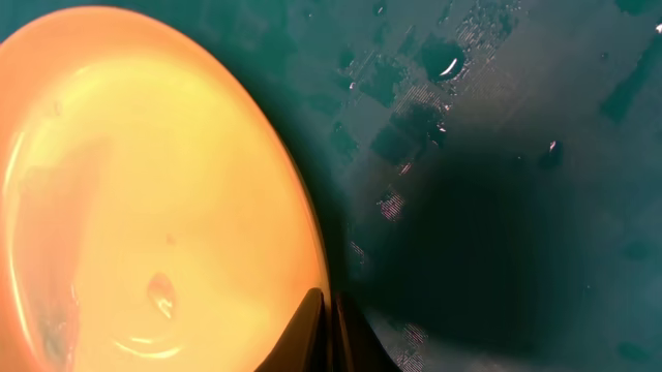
measured depth of pixel (620, 257): 8.0 cm
measured depth of pixel (513, 53): 8.5 cm
measured depth of pixel (100, 105): 12.7 cm
